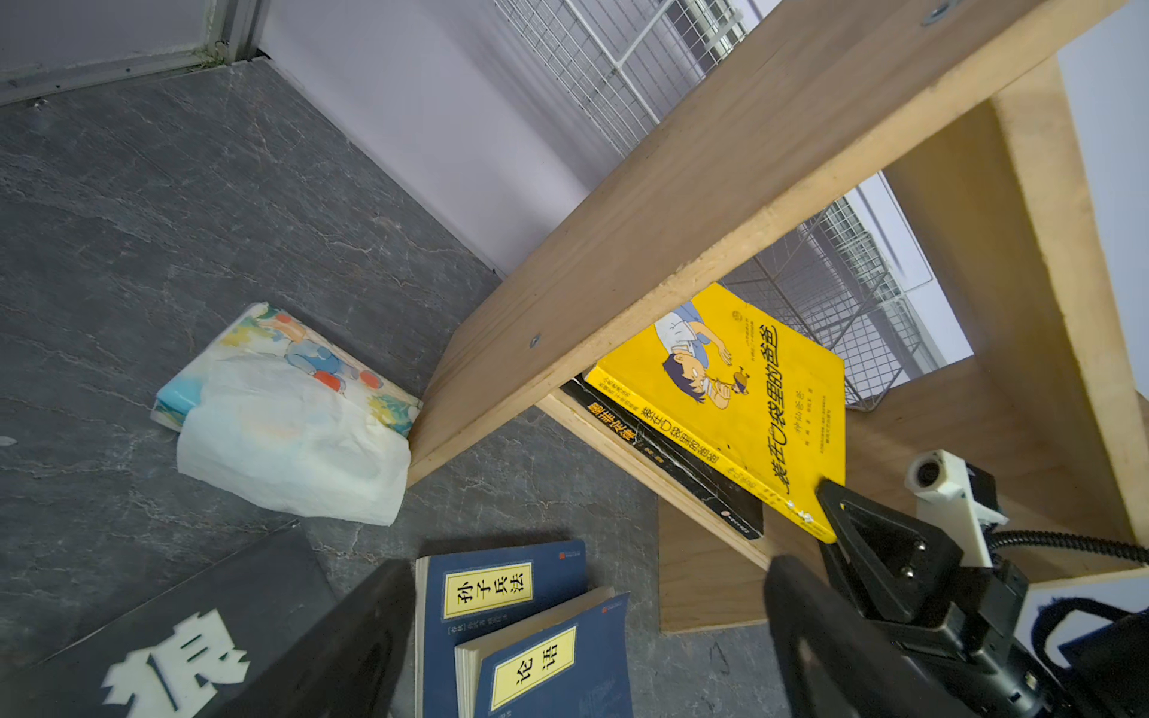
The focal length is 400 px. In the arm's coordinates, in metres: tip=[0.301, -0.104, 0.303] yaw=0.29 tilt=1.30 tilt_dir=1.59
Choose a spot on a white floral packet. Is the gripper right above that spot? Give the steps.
White floral packet: at (280, 410)
Where the gripper would land: (239, 684)
Error right in the picture: about -0.054 m, ignoring height (the point only appears right of the landing spot because of the viewpoint)
Error up in the picture: about 0.128 m
Picture right, in the arm's axes = (cos(yaw), sin(yaw)) = (cos(0.29), sin(0.29)) = (0.958, 0.286)
Picture up, in the arm's axes = (-sin(yaw), cos(yaw)) = (-0.286, 0.958)
Move = error right * picture right + error up * picture up = -0.054 * (0.958, 0.286) + 0.128 * (-0.286, 0.958) = (-0.088, 0.107) m
New position = tip + move = (0.301, -0.104) + (-0.088, 0.107) = (0.213, 0.003) m
Length of the move = sqrt((-0.088)^2 + 0.107^2) = 0.139 m
Lined up (within 0.02 m)? 0.139 >= 0.02, so no
